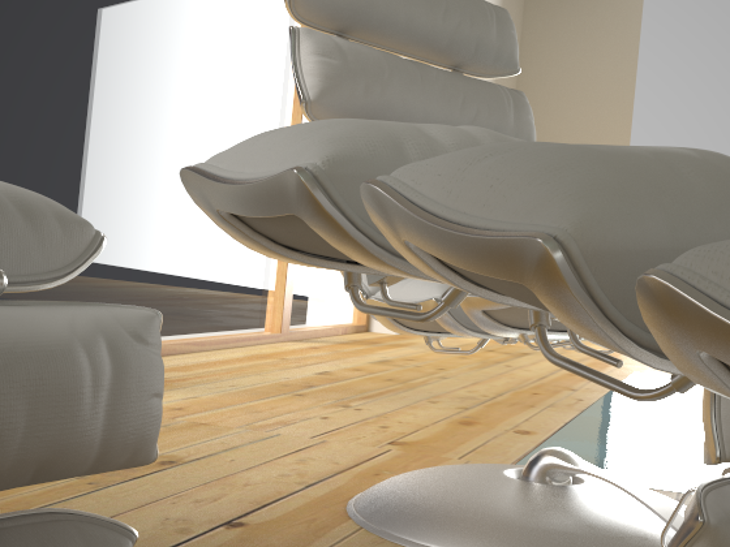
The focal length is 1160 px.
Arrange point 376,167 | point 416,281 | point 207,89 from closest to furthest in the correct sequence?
point 376,167 → point 416,281 → point 207,89

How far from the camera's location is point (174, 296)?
138 inches

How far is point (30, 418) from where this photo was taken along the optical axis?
757mm

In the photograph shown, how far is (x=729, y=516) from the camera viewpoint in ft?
3.94

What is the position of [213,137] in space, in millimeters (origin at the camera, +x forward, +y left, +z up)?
(3636, 470, 425)

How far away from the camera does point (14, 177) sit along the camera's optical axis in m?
2.72

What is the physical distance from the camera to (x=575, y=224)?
0.41 metres

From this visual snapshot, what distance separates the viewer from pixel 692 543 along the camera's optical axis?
3.86 ft

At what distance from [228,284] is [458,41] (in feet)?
6.86

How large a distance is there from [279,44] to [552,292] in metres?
3.73

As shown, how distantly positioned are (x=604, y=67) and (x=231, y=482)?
571 centimetres

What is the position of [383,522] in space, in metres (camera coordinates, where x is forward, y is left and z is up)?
(1.51, -0.03, -0.32)

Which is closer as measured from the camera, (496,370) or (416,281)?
(416,281)

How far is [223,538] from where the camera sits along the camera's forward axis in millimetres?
1417

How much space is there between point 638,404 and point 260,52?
1.71m

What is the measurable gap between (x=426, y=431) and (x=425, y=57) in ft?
2.78

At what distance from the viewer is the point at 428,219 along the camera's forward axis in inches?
17.9

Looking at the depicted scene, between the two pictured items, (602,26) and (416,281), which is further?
(602,26)

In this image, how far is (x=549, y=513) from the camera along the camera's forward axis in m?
1.47

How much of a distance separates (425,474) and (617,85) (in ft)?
18.6

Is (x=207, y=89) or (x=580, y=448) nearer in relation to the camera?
(x=580, y=448)

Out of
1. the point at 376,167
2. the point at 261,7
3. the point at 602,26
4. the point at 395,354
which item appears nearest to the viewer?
the point at 376,167

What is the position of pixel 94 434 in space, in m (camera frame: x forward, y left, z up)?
(0.81, 0.18, -0.11)
